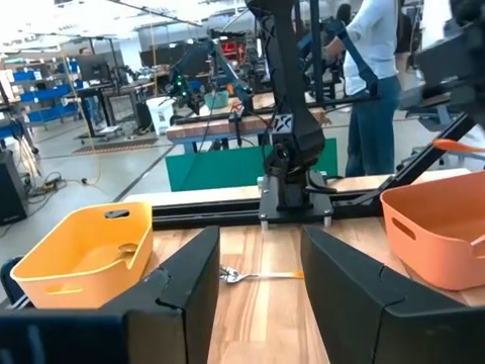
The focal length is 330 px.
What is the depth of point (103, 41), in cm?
481.8
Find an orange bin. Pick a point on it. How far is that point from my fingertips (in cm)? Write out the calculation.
Where the fingertips would meet: pixel (264, 242), depth ≈ 11.0 cm
Orange bin: pixel (102, 228), depth ≈ 57.0 cm
Forward = object depth - fingertip depth = 57.0 - 11.0 = 46.0 cm
Right of the fingertips ≈ -23.9 cm
Down from the fingertips ≈ 5.6 cm
Straight-line distance = √(forward² + right² + down²) = √(46.0² + (-23.9)² + 5.6²) = 52.1 cm
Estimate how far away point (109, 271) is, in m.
0.389
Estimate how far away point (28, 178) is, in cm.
391.4
